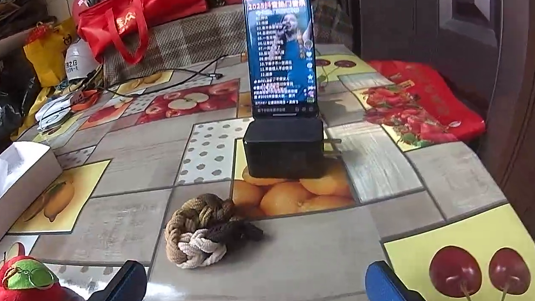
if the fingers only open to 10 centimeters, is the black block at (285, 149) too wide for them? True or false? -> false
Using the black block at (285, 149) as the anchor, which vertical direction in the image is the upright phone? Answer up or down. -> up
